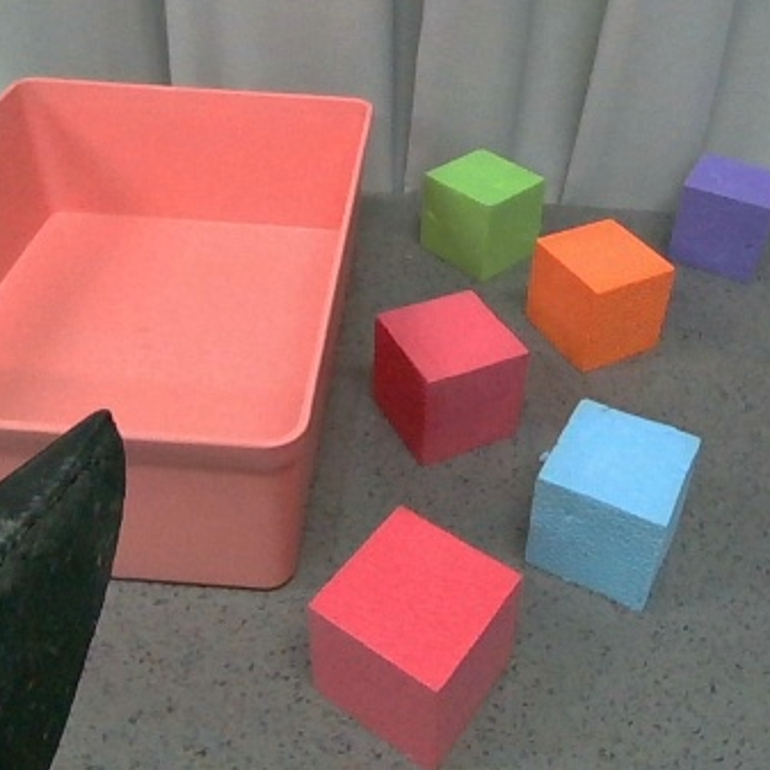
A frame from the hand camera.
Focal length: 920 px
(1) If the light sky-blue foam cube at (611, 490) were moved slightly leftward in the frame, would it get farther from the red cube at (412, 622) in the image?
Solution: no
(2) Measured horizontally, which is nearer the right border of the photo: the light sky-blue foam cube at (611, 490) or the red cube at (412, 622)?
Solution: the light sky-blue foam cube
